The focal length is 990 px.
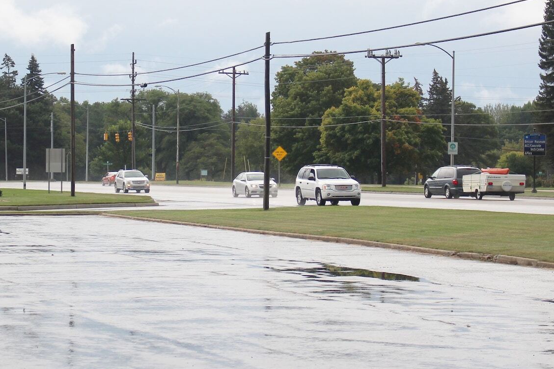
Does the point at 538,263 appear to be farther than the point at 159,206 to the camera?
No

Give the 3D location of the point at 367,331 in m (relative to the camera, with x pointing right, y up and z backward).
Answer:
(1.04, -1.71, -11.69)

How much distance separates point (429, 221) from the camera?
1220 inches

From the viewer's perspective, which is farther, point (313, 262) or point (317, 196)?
point (317, 196)

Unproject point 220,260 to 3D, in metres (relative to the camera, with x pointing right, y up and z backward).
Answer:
(-1.19, -1.61, -20.92)

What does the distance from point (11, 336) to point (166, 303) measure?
3.30 metres

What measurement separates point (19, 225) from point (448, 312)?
76.1 ft

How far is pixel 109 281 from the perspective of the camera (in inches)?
651

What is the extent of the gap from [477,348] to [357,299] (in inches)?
161

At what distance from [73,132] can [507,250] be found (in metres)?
41.0

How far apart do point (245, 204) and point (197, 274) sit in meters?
33.0

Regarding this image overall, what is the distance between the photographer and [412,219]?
1268 inches

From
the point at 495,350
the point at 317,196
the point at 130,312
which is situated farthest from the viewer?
the point at 317,196

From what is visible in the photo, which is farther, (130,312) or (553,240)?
(553,240)

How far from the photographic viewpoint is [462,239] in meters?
25.4

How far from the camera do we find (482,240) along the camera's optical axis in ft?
81.7

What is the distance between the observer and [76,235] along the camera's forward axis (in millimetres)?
28569

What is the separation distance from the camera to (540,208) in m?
43.1

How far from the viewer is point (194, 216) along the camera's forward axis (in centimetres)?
3748

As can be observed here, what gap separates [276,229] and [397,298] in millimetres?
15649

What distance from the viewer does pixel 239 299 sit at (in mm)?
14512

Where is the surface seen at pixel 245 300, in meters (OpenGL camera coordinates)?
(-0.45, -1.67, -14.42)

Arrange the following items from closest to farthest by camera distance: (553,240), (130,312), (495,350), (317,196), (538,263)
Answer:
(495,350)
(130,312)
(538,263)
(553,240)
(317,196)
